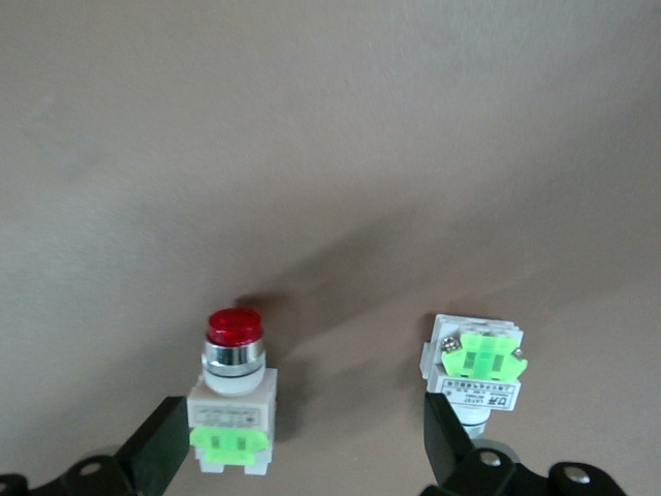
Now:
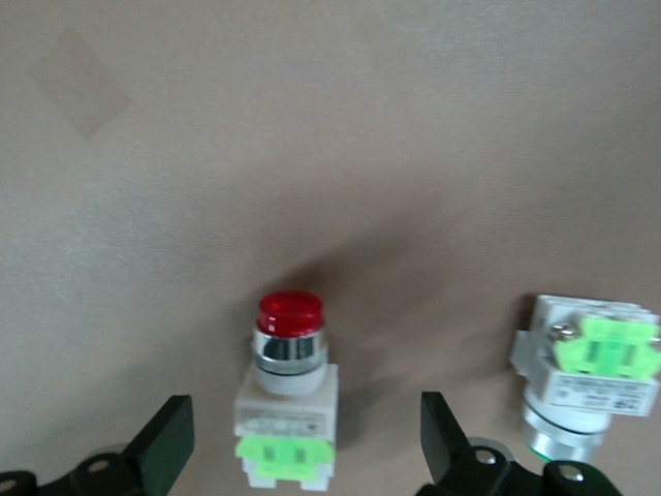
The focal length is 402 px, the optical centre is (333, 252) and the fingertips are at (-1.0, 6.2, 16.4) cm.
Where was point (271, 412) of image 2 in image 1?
[216, 408]
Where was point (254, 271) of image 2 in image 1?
[207, 291]
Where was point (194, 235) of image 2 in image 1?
[157, 261]
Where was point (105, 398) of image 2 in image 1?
[80, 397]
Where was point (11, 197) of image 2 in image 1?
[2, 227]
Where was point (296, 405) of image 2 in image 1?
[237, 401]
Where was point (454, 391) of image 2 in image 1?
[374, 391]
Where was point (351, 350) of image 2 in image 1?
[289, 357]
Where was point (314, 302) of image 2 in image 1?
[254, 317]
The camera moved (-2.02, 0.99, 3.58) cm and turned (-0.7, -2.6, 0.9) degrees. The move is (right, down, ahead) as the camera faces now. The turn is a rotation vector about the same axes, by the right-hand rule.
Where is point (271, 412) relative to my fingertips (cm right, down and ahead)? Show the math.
Match in image 1: (216, 408)
Lens distortion: small
With the camera's turn undone = (216, 408) rotated by (0.7, 2.6, -0.9) degrees = (238, 402)
Disparity in x = 238 - 271 = -33 px
Pixels from centre = 238 - 333 = -95 px
Depth = (focal length * move right - pixels from centre * move ahead) / disparity = (402 * (-2.02) - (-95) * 3.58) / (-33) = (-812.04 - (-340.1)) / (-33) = -471.94 / (-33) = 14.3 cm
Right of the camera = (x - centre x) * depth / focal length = (271 - 333) * 14.3 / 402 = -2.2 cm
Down from the camera = (y - centre y) * depth / focal length = (412 - 252) * 14.3 / 402 = 5.7 cm
Offset = (right, down, depth) - fingertips = (-2.2, 5.7, 14.3) - (-1.0, 6.2, 16.4) = (-1.2, -0.5, -2.1) cm
Between the fingers? yes
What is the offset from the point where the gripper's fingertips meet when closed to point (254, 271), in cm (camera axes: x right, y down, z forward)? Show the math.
Match in image 1: (207, 291)
Lens distortion: small
With the camera's turn undone = (207, 291) rotated by (0.7, 2.6, -0.9) degrees = (227, 287)
Disparity in x = 227 - 254 = -27 px
Pixels from centre = 227 - 333 = -106 px
Depth = (focal length * move right - pixels from centre * move ahead) / disparity = (402 * (-2.02) - (-106) * 3.58) / (-27) = (-812.04 - (-379.48)) / (-27) = -432.56 / (-27) = 16.0 cm
Right of the camera = (x - centre x) * depth / focal length = (254 - 333) * 16.0 / 402 = -3.1 cm
Down from the camera = (y - centre y) * depth / focal length = (271 - 252) * 16.0 / 402 = 0.8 cm
Offset = (right, down, depth) - fingertips = (-3.1, 0.8, 16.0) - (-1.0, 6.2, 16.4) = (-2.1, -5.4, -0.4) cm
Between the fingers? no
